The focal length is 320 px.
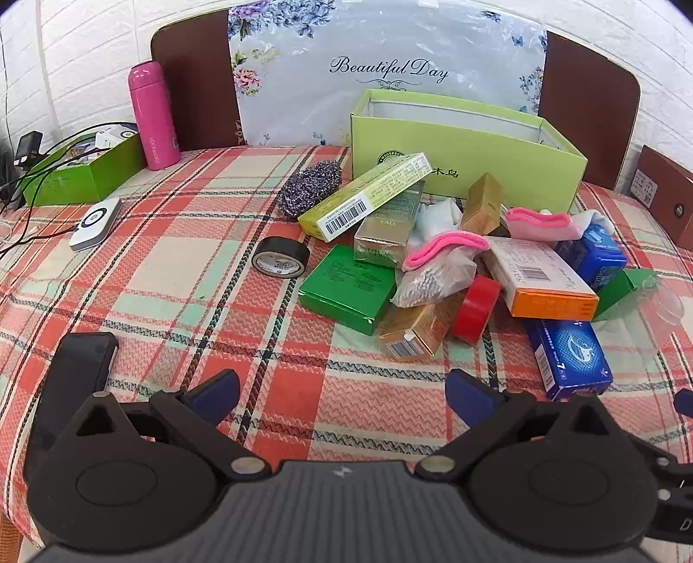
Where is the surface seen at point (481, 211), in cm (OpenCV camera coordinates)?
(12.4, -7.2, 26.2)

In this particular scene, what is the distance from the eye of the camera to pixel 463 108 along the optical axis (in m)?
0.393

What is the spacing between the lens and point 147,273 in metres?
0.270

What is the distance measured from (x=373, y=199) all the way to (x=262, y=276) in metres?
0.114

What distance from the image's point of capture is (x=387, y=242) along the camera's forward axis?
0.233m

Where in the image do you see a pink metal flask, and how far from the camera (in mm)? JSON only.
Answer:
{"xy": [153, 115], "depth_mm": 403}

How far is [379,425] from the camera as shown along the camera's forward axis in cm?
17.6

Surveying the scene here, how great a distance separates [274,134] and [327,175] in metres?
0.252

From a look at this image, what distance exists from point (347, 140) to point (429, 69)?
178 millimetres

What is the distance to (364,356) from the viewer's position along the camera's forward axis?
21.2cm

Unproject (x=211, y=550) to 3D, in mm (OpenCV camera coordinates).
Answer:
(-20, 40, 35)

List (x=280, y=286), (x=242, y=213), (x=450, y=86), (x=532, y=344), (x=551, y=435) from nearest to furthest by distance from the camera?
(x=551, y=435), (x=532, y=344), (x=280, y=286), (x=242, y=213), (x=450, y=86)

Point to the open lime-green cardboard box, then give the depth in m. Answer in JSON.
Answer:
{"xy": [468, 151], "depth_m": 0.303}

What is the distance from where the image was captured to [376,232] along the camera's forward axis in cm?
24.1

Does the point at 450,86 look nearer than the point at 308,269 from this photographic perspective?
No

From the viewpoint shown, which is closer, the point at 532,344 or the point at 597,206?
the point at 532,344

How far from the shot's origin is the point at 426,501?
0.159ft

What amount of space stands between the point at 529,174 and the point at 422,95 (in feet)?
0.668

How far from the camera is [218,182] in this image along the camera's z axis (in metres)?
0.390
